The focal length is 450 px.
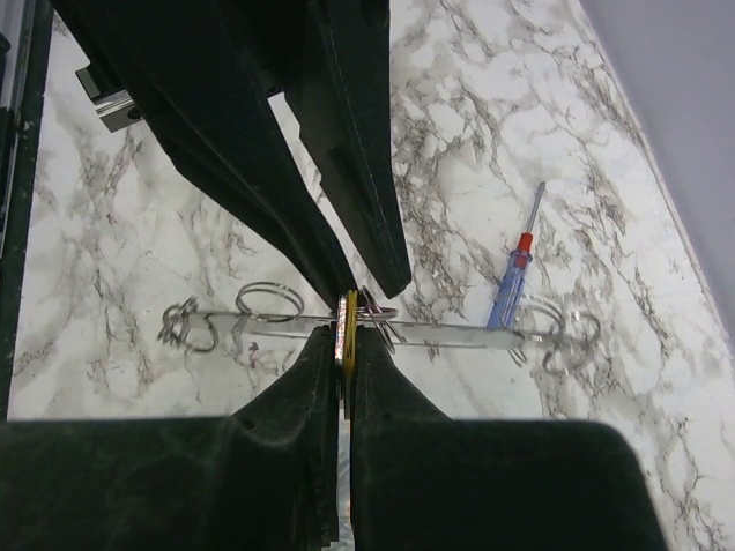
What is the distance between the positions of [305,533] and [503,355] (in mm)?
407

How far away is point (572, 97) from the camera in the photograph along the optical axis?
0.587 m

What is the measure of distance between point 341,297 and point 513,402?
1.190 ft

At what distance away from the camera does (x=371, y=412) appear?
7.9 cm

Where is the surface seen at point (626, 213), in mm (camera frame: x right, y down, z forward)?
(308, -74, 531)

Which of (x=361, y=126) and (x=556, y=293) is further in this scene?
(x=556, y=293)

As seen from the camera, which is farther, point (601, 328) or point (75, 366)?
point (601, 328)

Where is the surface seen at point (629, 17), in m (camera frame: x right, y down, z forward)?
(0.344, -0.339, 0.588)

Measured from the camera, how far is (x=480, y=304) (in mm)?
467

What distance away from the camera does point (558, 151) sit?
1.812 ft

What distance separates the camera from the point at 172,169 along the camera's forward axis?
486 mm

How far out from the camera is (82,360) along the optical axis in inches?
15.98

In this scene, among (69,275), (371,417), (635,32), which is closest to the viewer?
(371,417)

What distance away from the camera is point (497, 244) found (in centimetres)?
49.5

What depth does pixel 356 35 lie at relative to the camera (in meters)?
0.099

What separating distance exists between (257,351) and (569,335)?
1.035 ft

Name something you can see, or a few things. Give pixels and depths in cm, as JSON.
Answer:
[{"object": "slim blue-and-red screwdriver", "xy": [512, 276], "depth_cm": 46.5}]

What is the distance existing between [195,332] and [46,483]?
0.420 metres
